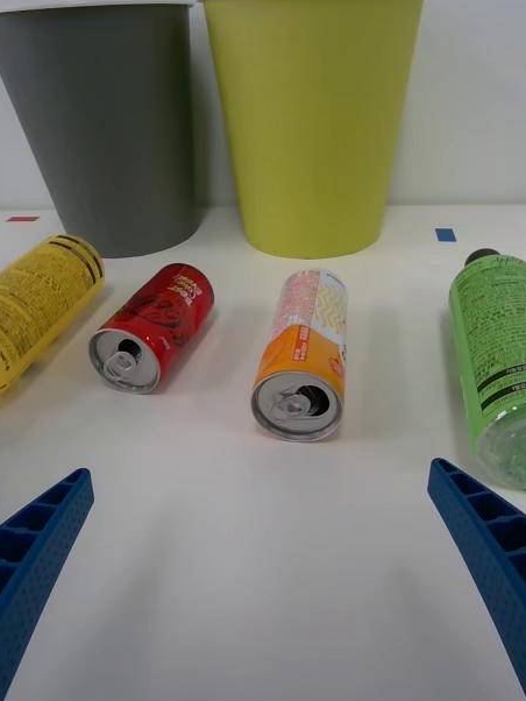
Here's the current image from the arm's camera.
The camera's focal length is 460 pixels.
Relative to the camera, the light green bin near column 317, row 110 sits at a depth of 38.0 cm.
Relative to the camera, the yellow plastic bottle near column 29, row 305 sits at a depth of 32.7 cm.
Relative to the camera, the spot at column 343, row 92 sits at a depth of 37.2 cm.
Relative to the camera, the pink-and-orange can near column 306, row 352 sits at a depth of 25.8 cm.
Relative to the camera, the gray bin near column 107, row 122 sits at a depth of 41.0 cm.
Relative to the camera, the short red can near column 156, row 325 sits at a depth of 30.4 cm.
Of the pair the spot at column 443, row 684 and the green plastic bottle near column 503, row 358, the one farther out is the green plastic bottle near column 503, row 358.
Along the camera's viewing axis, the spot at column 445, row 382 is 30.7 cm out.
